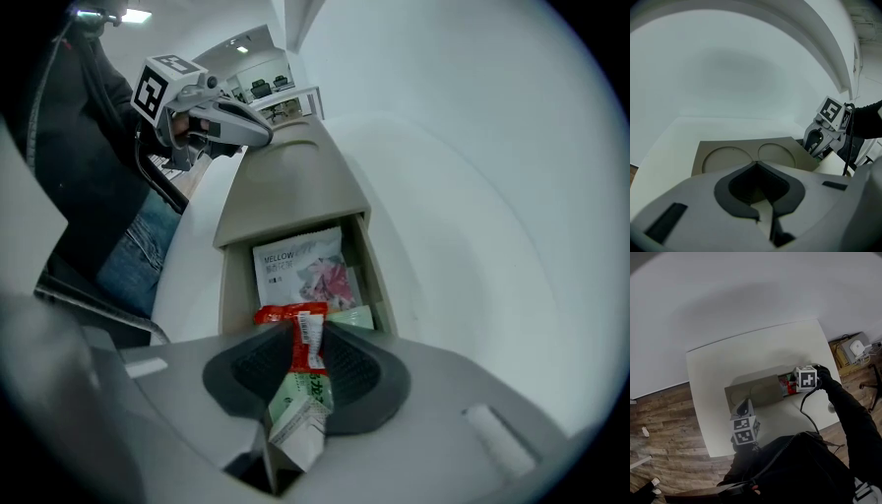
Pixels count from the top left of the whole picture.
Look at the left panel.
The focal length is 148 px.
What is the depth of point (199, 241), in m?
0.226
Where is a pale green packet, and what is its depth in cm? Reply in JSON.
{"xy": [354, 317], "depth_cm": 10.3}
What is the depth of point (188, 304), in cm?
17.1
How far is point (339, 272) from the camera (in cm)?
10.7
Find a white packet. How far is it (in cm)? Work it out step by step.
Pixel: (300, 276)
Opposite edges: (258, 288), (346, 266)
Size in pixels = √((346 - 258)² + (288 - 266)²) = 91 px
Actual size ≈ 7.3 cm
Depth = focal length · actual size / size in pixels = 148 · 7.3 / 91 = 11.9 cm
